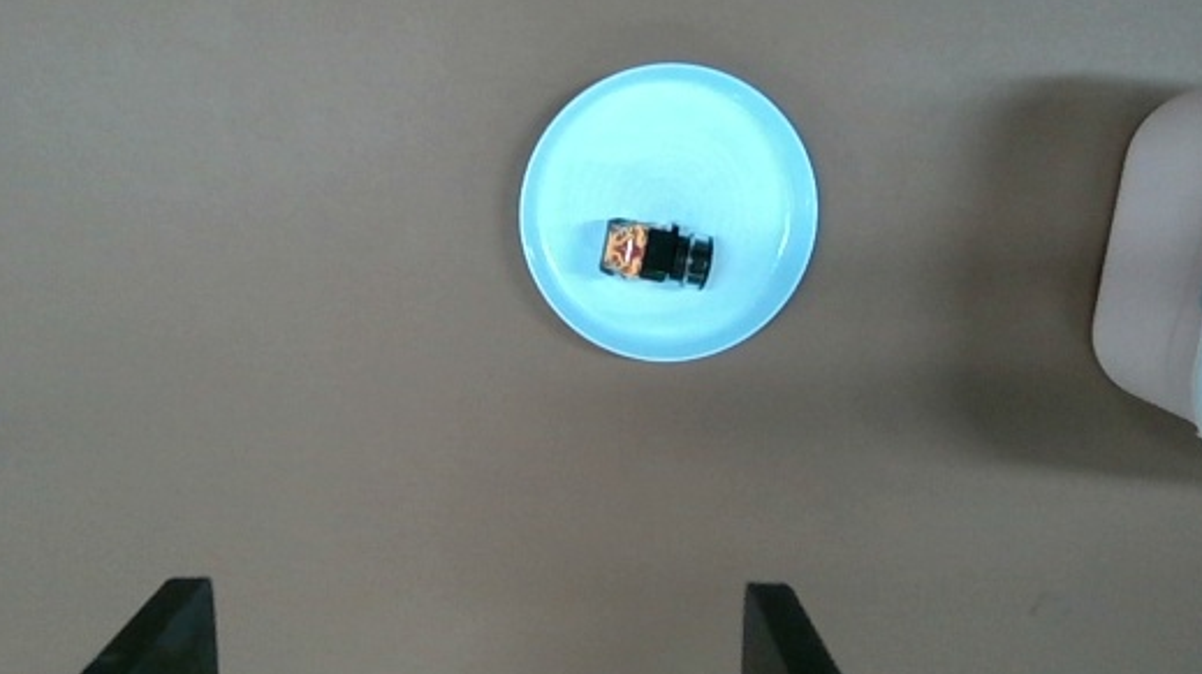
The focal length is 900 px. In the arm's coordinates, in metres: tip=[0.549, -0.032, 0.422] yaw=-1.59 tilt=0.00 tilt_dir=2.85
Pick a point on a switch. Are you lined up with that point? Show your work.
Switch: at (651, 255)
Going straight down, the gripper lands at: (521, 328)
Offset right in the image ~ 0.081 m
Offset up in the image ~ 0.048 m
Image right, in the arm's axes = (cos(yaw), sin(yaw)) = (cos(-1.59), sin(-1.59)) = (-0.019, -1.000)
Image up, in the arm's axes = (-sin(yaw), cos(yaw)) = (1.000, -0.019)
Move = offset right * image right + offset up * image up = 0.081 * (-0.019, -1.000) + 0.048 * (1.000, -0.019) = (0.046, -0.082) m
Goal = tip + move = (0.549, -0.032) + (0.046, -0.082) = (0.595, -0.114) m
Distance to move = sqrt(0.046**2 + (-0.082)**2) = 0.094 m
Lined up (within 0.02 m)? 0.094 >= 0.02, so no
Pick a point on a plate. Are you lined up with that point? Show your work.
Plate: at (665, 142)
Going straight down, the gripper lands at: (521, 328)
Offset right in the image ~ 0.094 m
Offset up in the image ~ 0.118 m
Image right, in the arm's axes = (cos(yaw), sin(yaw)) = (cos(-1.59), sin(-1.59)) = (-0.019, -1.000)
Image up, in the arm's axes = (-sin(yaw), cos(yaw)) = (1.000, -0.019)
Move = offset right * image right + offset up * image up = 0.094 * (-0.019, -1.000) + 0.118 * (1.000, -0.019) = (0.116, -0.096) m
Goal = tip + move = (0.549, -0.032) + (0.116, -0.096) = (0.665, -0.128) m
Distance to move = sqrt(0.116**2 + (-0.096)**2) = 0.151 m
Lined up (within 0.02 m)? 0.151 >= 0.02, so no
